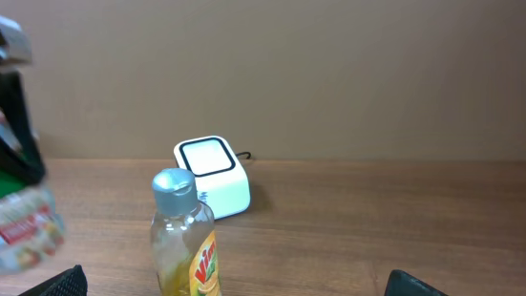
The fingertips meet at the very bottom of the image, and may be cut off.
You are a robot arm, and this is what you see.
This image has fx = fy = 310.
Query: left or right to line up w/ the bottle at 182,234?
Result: left
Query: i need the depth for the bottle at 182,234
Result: ~22.6 cm
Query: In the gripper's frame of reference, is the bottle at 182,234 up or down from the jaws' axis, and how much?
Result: 6.5 cm down
